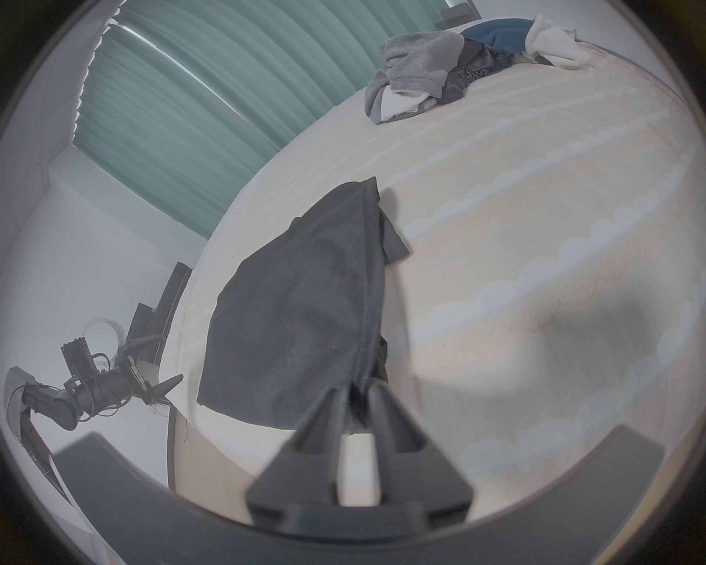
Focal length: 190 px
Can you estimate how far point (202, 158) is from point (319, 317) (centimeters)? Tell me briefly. Just about 215.4 centimetres.
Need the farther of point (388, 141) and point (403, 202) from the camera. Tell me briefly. Point (388, 141), I'd say.
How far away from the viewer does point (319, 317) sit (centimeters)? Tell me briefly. Somewhere near 15.8 centimetres.
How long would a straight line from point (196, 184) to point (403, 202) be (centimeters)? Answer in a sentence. It comes to 235.8 centimetres.
